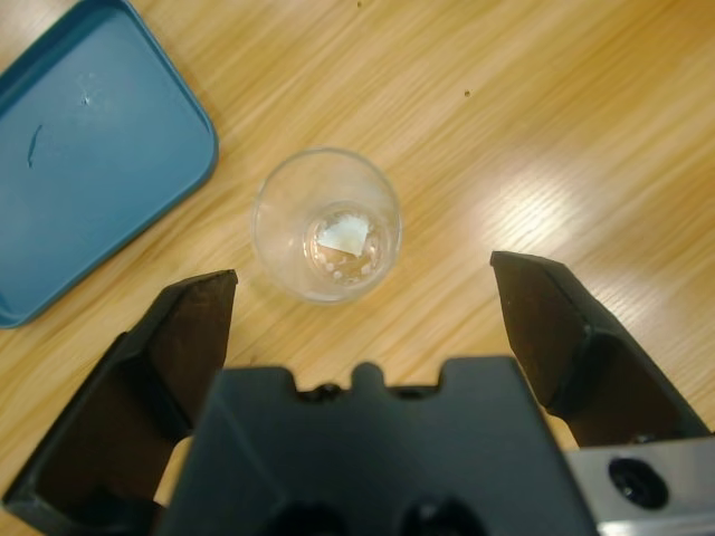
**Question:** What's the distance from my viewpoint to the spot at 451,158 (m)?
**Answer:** Roughly 0.225m

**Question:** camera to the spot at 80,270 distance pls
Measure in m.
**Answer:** Roughly 0.241m

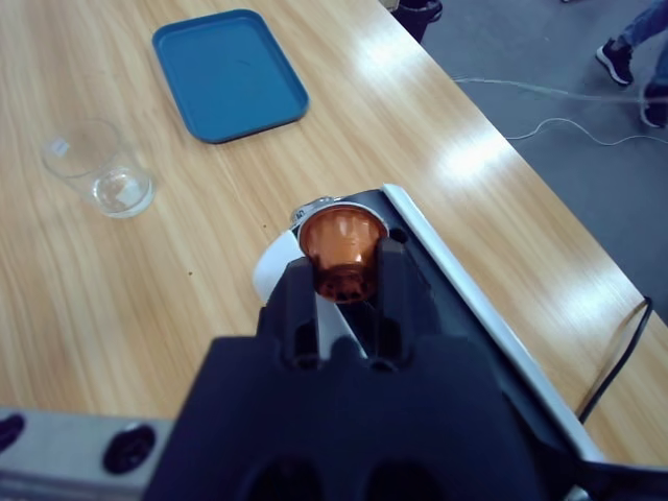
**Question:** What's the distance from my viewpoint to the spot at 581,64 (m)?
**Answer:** Roughly 1.728m

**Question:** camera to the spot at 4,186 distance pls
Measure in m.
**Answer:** Roughly 0.356m

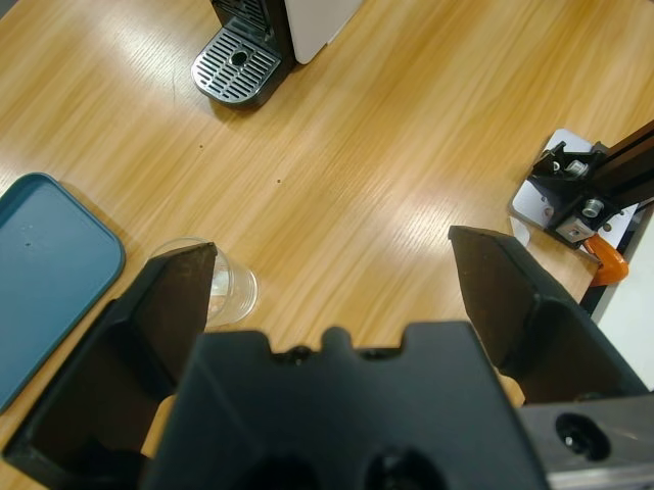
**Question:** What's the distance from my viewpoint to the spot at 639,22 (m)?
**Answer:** Roughly 0.347m

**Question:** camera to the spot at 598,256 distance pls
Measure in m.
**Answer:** Roughly 0.290m

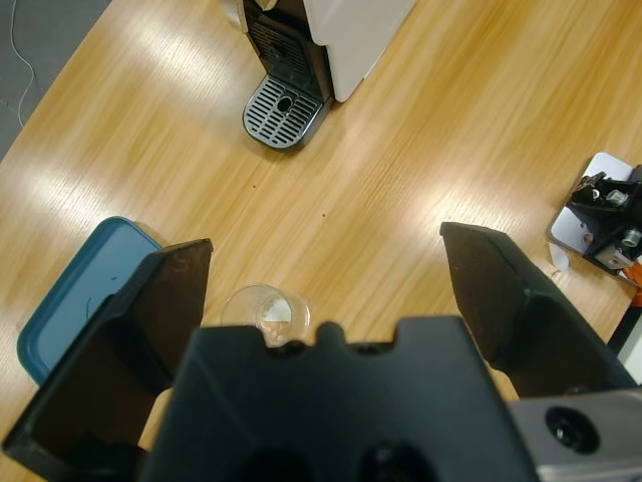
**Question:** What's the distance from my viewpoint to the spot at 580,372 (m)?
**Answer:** Roughly 0.063m

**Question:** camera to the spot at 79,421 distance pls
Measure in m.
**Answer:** Roughly 0.061m

